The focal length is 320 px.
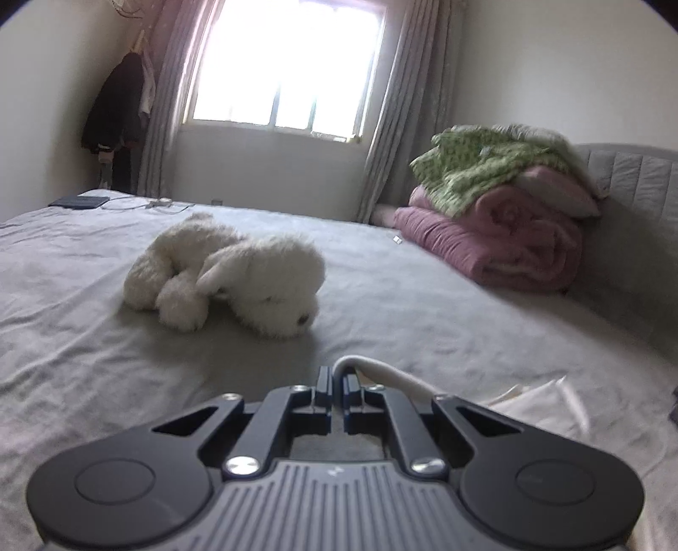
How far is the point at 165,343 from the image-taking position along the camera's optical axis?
303 millimetres

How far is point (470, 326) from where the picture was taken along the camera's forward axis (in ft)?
1.699

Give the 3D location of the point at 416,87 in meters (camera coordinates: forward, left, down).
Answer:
(1.934, -0.610, -1.582)

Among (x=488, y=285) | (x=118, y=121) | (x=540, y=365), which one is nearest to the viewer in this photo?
(x=540, y=365)

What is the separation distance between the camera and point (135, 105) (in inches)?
59.76

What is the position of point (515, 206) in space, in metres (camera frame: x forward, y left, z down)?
(0.800, -0.535, -0.273)

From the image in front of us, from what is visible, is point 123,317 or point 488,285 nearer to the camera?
point 123,317

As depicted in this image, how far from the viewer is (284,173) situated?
7.101 feet

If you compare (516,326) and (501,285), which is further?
(501,285)

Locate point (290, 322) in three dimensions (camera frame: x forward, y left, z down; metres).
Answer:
(0.374, 0.053, 0.029)

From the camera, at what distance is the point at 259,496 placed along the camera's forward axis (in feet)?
0.169

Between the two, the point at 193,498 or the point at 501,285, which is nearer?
the point at 193,498

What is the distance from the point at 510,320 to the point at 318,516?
648 mm

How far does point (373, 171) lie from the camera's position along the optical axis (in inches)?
83.43

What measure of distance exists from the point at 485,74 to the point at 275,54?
1589 millimetres

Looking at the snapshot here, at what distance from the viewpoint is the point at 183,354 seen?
296mm

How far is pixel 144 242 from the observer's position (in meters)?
0.622

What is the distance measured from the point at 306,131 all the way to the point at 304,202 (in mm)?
548

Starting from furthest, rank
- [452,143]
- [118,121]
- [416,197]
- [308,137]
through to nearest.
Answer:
[308,137] → [118,121] → [416,197] → [452,143]

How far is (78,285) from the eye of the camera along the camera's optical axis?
0.367 metres

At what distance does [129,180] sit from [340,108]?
5.551 ft

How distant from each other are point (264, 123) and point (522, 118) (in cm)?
180.9

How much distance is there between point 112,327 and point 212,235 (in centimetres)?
18.0
